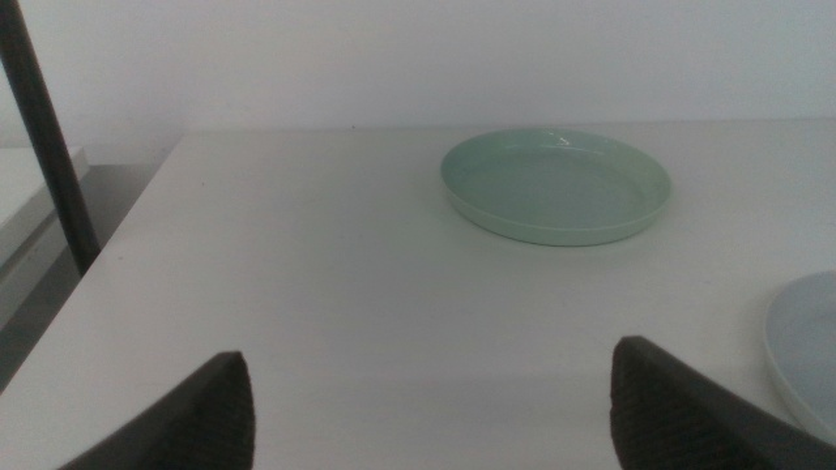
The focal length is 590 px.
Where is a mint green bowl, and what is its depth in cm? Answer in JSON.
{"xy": [555, 187], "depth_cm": 50.8}
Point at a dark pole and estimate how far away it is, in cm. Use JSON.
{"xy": [24, 76], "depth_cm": 35.8}
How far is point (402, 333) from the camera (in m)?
0.355
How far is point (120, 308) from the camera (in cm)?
37.9
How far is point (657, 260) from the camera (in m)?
0.418
